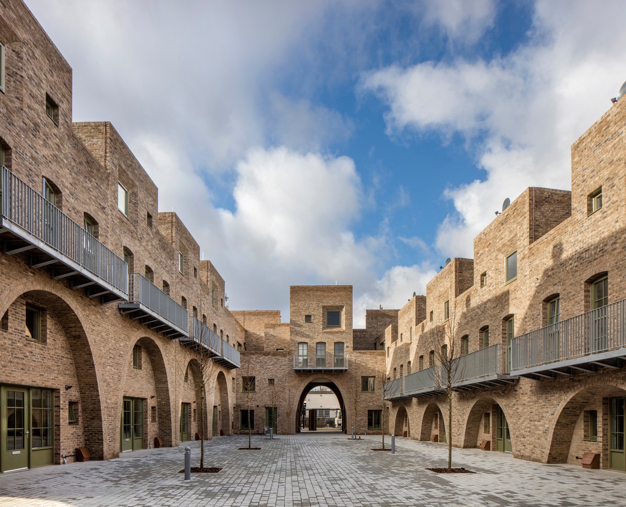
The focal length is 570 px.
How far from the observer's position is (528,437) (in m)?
18.3

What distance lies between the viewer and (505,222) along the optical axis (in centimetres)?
2133

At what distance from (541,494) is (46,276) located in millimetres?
12302

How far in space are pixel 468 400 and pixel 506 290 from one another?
6000 mm

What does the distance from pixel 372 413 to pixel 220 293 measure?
1460 cm

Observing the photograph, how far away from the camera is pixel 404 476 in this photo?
14797 millimetres

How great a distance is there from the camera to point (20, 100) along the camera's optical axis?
516 inches

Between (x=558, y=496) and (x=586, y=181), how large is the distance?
27.7 feet

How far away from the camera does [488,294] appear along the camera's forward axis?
74.7ft

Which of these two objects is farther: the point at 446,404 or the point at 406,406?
the point at 406,406

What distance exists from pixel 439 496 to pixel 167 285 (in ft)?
55.6

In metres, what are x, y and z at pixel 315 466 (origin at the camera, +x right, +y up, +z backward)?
(0.09, -6.57, -17.64)

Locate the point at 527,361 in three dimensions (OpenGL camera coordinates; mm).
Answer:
(6520, -3296, -17375)

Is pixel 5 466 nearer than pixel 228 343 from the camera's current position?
Yes

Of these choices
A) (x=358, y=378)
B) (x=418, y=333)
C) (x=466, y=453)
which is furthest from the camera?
(x=358, y=378)

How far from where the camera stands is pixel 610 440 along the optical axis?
15625 mm

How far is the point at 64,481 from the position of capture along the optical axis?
13.0 meters

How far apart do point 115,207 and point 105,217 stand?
1.17 m

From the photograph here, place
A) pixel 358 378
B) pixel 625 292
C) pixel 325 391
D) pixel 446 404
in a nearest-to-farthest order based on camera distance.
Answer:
pixel 625 292
pixel 446 404
pixel 358 378
pixel 325 391

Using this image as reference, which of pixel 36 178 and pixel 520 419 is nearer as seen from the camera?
pixel 36 178

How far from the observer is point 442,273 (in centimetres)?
2964

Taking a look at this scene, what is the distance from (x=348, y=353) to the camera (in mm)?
43812

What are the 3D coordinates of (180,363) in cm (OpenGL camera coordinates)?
(-623, -517, -2677)
